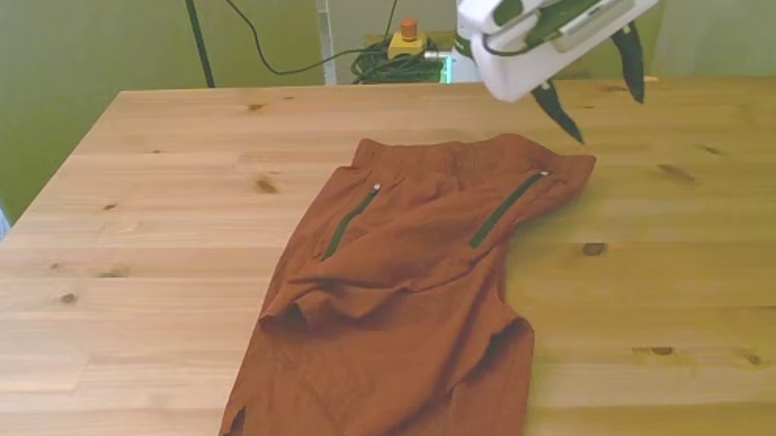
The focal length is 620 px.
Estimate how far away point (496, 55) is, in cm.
58.8
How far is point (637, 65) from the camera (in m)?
0.65
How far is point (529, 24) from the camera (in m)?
0.58
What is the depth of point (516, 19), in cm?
56.9
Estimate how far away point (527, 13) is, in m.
0.57
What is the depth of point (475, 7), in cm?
58.7
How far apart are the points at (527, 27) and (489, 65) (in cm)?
5.0
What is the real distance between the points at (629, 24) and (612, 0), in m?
0.04
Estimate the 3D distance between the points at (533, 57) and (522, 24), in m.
0.04
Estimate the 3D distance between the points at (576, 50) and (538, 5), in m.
0.08
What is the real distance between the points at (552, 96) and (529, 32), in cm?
7.7
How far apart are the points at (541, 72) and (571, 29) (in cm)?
5.0
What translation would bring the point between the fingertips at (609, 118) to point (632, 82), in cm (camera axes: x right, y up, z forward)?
1.9, 3.8, -1.7
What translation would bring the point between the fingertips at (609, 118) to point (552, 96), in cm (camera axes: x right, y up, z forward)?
-7.2, 2.2, -4.1
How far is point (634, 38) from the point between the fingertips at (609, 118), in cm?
9.1
